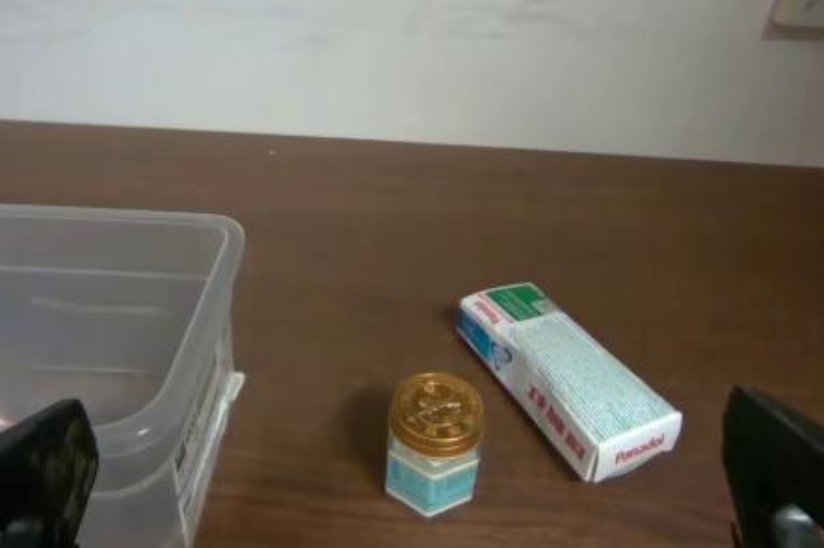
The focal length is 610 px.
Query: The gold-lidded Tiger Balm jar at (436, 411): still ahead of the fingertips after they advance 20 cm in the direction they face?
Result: no
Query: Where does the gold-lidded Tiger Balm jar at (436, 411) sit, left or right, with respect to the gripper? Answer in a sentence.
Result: To bring the tool in line with the gold-lidded Tiger Balm jar at (436, 411), nudge it right.
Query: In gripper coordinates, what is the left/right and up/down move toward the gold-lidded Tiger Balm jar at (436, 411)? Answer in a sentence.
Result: The sideways and vertical offset from the gripper's axis to the gold-lidded Tiger Balm jar at (436, 411) is 2.1 cm right and 10.8 cm down.
